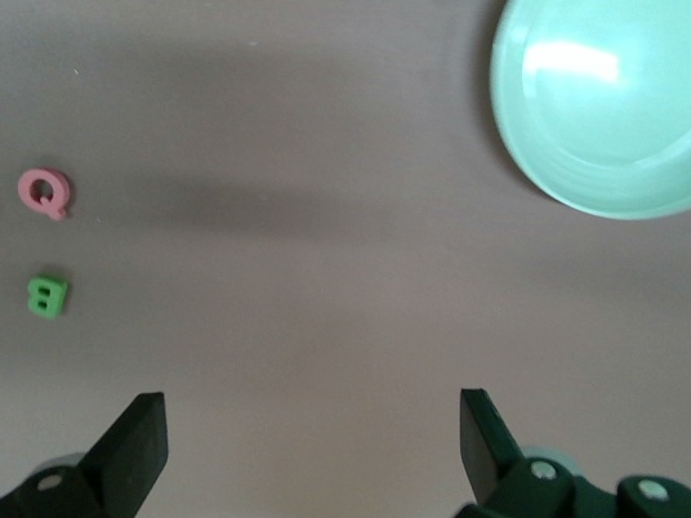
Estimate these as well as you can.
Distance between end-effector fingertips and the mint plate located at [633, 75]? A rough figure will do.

30 cm

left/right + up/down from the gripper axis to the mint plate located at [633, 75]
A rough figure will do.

right by 20 cm; up by 13 cm

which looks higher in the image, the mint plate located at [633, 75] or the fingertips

the mint plate located at [633, 75]

